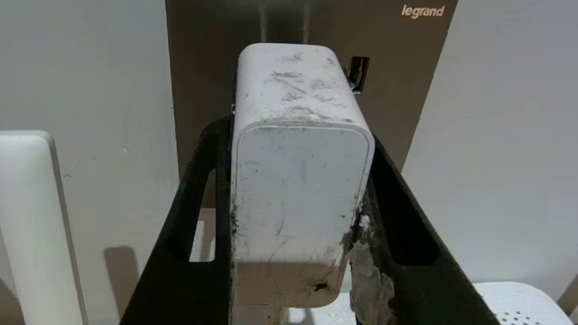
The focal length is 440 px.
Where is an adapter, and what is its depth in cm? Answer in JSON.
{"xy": [298, 171], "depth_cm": 9.2}
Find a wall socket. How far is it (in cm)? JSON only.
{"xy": [311, 37], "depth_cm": 13.1}
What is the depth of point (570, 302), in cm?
24.1
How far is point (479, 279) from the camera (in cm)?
22.5
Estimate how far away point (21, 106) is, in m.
0.154
